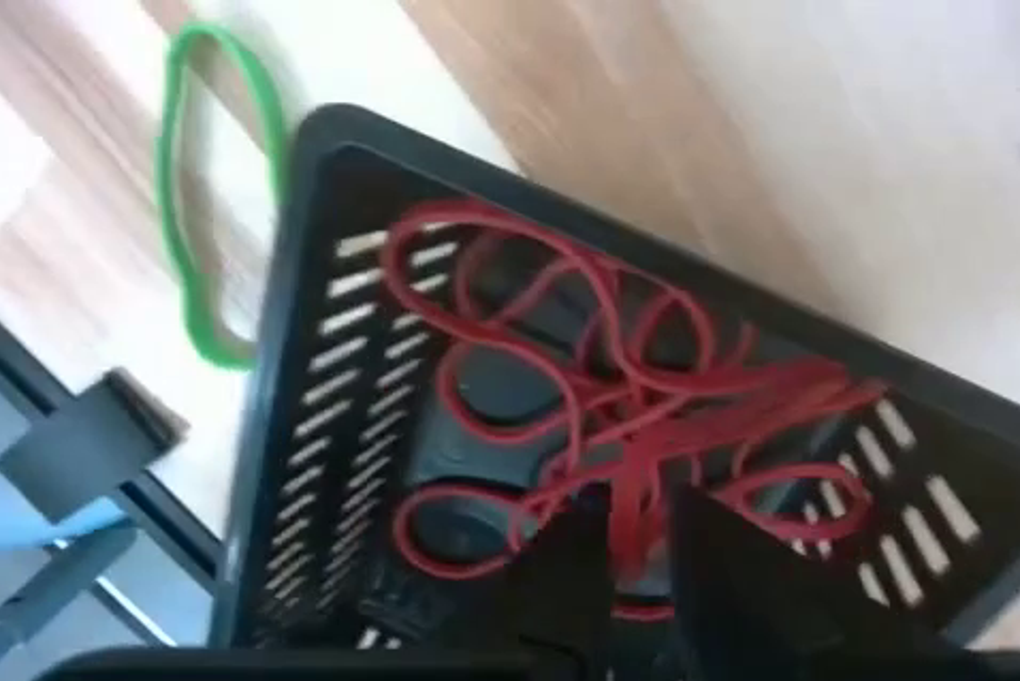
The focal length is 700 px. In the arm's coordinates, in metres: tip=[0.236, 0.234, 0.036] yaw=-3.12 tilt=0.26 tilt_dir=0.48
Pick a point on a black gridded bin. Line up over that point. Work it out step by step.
Black gridded bin: at (986, 479)
Spot straight below the gripper: (671, 400)
Error right in the image ≈ 0.049 m
Error up in the image ≈ 0.009 m (as if seen from straight overhead; perspective puts the point's pixel below the landing spot)
Image right, in the arm's axes = (cos(yaw), sin(yaw)) = (cos(-3.12), sin(-3.12)) = (-1.000, -0.022)
Image up, in the arm's axes = (-sin(yaw), cos(yaw)) = (0.022, -1.000)
Move = error right × image right + error up × image up = 0.049 × (-1.000, -0.022) + 0.009 × (0.022, -1.000) = (-0.049, -0.010) m
New position = tip + move = (0.236, 0.234) + (-0.049, -0.010) = (0.187, 0.224) m
Distance to move = √((-0.049)² + (-0.010)²) = 0.050 m
Lined up before moving (within 0.02 m)? 0.050 ≥ 0.02, so no
